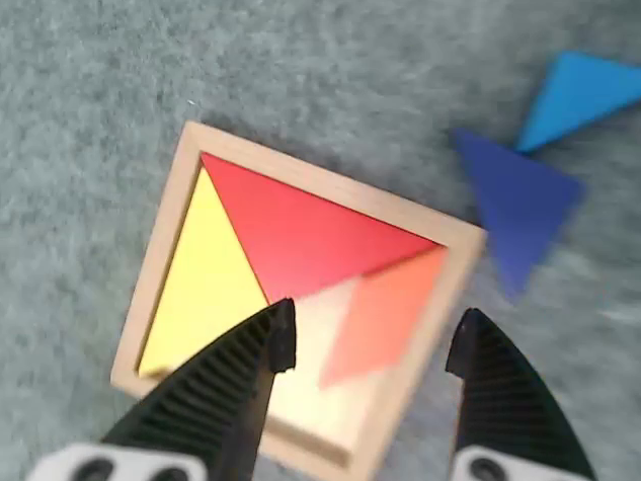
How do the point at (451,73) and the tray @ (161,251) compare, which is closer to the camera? the point at (451,73)
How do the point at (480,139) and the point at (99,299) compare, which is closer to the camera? the point at (480,139)
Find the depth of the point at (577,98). ~147mm
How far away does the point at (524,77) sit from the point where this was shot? ~158mm
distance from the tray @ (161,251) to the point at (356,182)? ~89mm
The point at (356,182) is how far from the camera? ~169mm
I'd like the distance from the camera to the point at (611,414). ~169mm
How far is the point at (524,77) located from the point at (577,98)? ~20mm
